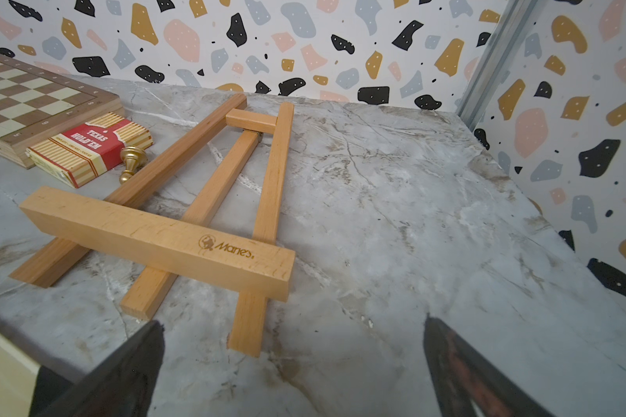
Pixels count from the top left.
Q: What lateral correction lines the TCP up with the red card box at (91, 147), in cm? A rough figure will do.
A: Estimate: 21 cm left.
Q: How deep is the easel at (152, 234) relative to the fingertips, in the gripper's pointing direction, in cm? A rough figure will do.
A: 7 cm in the pointing direction.
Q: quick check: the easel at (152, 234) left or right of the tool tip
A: Left, no doubt.
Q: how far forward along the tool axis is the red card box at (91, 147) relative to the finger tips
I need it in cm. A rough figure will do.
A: Around 19 cm forward.
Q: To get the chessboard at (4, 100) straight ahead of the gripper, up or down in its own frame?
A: Go up.
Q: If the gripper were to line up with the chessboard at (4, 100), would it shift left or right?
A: For the chessboard at (4, 100), it's left.
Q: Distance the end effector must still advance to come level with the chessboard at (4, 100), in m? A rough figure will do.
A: Estimated 0.24 m.
